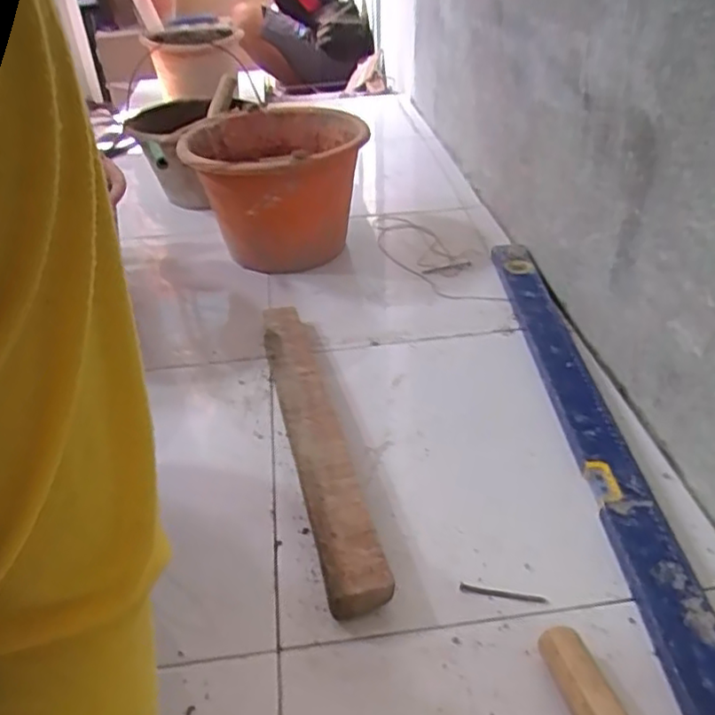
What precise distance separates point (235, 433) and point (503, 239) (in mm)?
633

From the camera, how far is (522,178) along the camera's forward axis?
40.43 inches

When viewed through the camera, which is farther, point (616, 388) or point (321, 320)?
point (321, 320)

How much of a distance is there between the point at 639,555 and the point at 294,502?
1.040 ft

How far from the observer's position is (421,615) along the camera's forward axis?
0.54m

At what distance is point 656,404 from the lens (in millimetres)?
690

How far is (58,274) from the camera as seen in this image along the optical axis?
0.20m

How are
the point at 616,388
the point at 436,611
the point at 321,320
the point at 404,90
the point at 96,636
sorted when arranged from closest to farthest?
the point at 96,636, the point at 436,611, the point at 616,388, the point at 321,320, the point at 404,90

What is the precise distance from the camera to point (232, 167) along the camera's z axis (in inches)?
35.34

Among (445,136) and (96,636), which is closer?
(96,636)

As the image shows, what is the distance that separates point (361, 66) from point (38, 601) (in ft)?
8.22

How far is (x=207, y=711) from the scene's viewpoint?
48.7cm

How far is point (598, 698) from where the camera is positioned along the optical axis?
0.44 meters

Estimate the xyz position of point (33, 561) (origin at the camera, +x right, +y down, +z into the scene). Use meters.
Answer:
(-0.129, 0.081, 0.259)

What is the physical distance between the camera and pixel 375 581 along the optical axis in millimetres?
526

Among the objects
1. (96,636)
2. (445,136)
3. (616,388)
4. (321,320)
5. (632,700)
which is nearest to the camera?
(96,636)

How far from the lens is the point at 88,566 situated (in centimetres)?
27.0

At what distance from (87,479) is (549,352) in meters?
0.66

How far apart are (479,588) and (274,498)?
0.22 m

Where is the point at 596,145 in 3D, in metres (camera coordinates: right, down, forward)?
(0.269, -0.239, 0.732)

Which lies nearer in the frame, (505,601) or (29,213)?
(29,213)

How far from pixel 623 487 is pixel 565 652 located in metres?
0.20

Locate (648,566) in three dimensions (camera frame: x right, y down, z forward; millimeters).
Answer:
(245, 176, 549)
